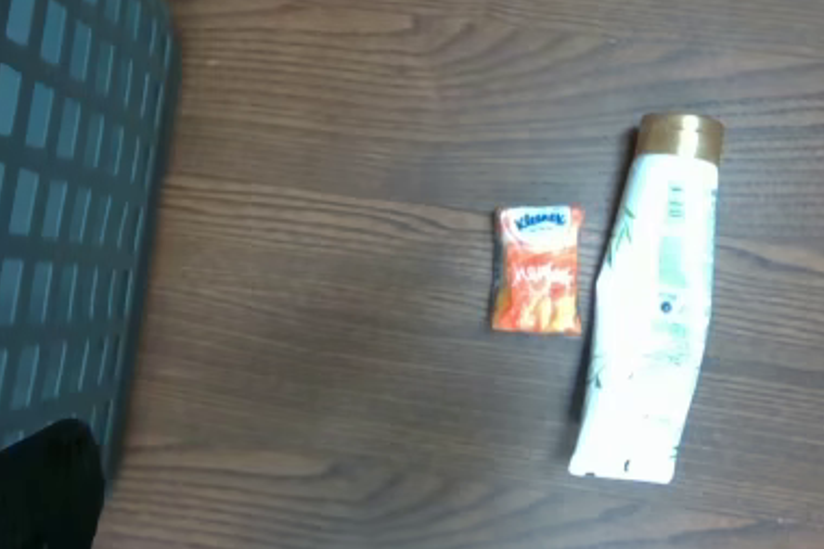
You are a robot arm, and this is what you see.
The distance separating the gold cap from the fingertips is 34.8 centimetres.
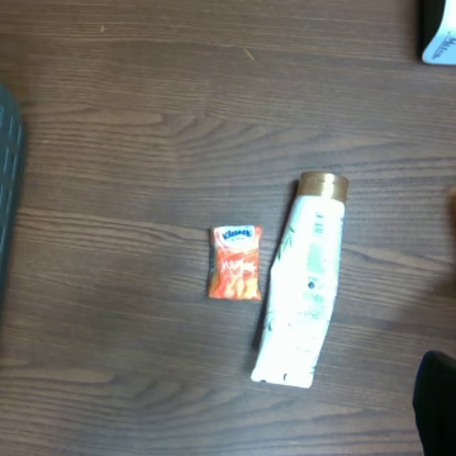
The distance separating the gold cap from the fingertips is 34.7 centimetres.
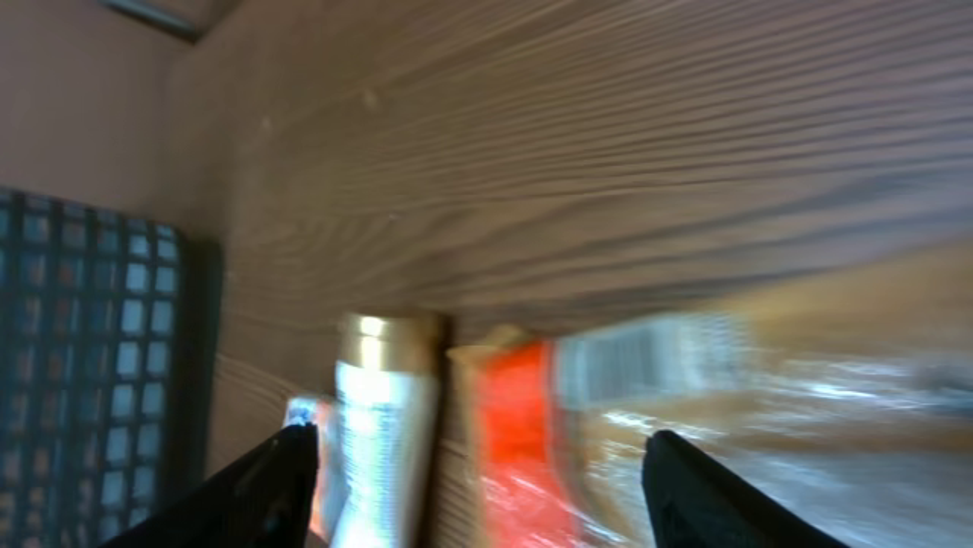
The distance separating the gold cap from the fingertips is 15.0 centimetres.
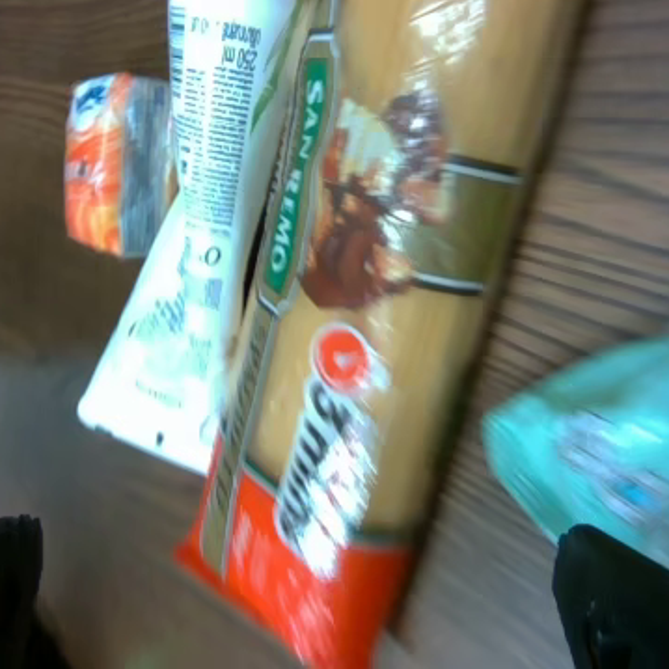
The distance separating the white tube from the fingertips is 15.3 centimetres.
